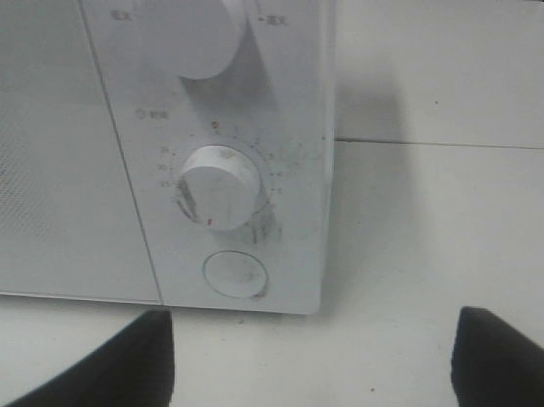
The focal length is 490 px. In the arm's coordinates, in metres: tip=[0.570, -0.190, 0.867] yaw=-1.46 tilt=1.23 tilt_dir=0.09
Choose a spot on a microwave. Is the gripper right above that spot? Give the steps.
Microwave: pixel (166, 125)
Spot straight below the gripper: below the image
Error right in the image ≈ -0.063 m
Error up in the image ≈ 0.123 m
Image right, in the arm's axes = (cos(yaw), sin(yaw)) = (cos(-1.46), sin(-1.46)) = (0.111, -0.994)
Image up, in the arm's axes = (-sin(yaw), cos(yaw)) = (0.994, 0.111)
Move = error right × image right + error up × image up = -0.063 × (0.111, -0.994) + 0.123 × (0.994, 0.111) = (0.115, 0.076) m
Goal = tip + move = (0.570, -0.190) + (0.115, 0.076) = (0.685, -0.114) m
Distance to move = √(0.115² + 0.076²) = 0.138 m
Lined up (within 0.02 m)? 0.138 ≥ 0.02, so no
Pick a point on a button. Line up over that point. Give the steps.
Button: pixel (233, 274)
Spot straight below the gripper: below the image
Error right in the image ≈ -0.036 m
Error up in the image ≈ 0.115 m
Image right, in the arm's axes = (cos(yaw), sin(yaw)) = (cos(-1.46), sin(-1.46)) = (0.111, -0.994)
Image up, in the arm's axes = (-sin(yaw), cos(yaw)) = (0.994, 0.111)
Move = error right × image right + error up × image up = -0.036 × (0.111, -0.994) + 0.115 × (0.994, 0.111) = (0.110, 0.049) m
Goal = tip + move = (0.570, -0.190) + (0.110, 0.049) = (0.680, -0.141) m
Distance to move = √(0.110² + 0.049²) = 0.120 m
Already lined up (within 0.02 m)? 0.120 ≥ 0.02, so no
